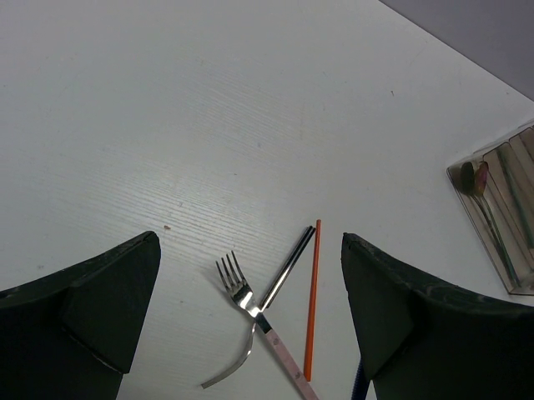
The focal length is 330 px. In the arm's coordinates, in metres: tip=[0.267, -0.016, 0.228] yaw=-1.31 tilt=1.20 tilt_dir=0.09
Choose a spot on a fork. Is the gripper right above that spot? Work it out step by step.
Fork: pixel (236, 285)
Where the gripper would land: (176, 272)
Gap right in the picture ~ 0.064 m
Gap up in the picture ~ -0.012 m
Picture right, in the arm's axes = (cos(yaw), sin(yaw)) = (cos(-1.31), sin(-1.31)) = (0.258, -0.966)
Picture up, in the arm's axes = (-sin(yaw), cos(yaw)) = (0.966, 0.258)
Move = gap right * picture right + gap up * picture up = 0.064 * (0.258, -0.966) + (-0.012) * (0.966, 0.258) = (0.005, -0.065) m
Target = tip + move = (0.267, -0.016) + (0.005, -0.065) = (0.272, -0.081) m
Length of the move = sqrt(0.005**2 + (-0.065)**2) = 0.065 m
Lined up (within 0.02 m)? 0.065 >= 0.02, so no
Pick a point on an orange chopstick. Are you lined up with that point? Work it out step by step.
Orange chopstick: pixel (309, 357)
Where the gripper would land: (176, 272)
Gap right in the picture ~ 0.154 m
Gap up in the picture ~ -0.091 m
Picture right, in the arm's axes = (cos(yaw), sin(yaw)) = (cos(-1.31), sin(-1.31)) = (0.258, -0.966)
Picture up, in the arm's axes = (-sin(yaw), cos(yaw)) = (0.966, 0.258)
Move = gap right * picture right + gap up * picture up = 0.154 * (0.258, -0.966) + (-0.091) * (0.966, 0.258) = (-0.048, -0.172) m
Target = tip + move = (0.267, -0.016) + (-0.048, -0.172) = (0.219, -0.188) m
Length of the move = sqrt((-0.048)**2 + (-0.172)**2) = 0.179 m
Lined up (within 0.02 m)? 0.179 >= 0.02, so no
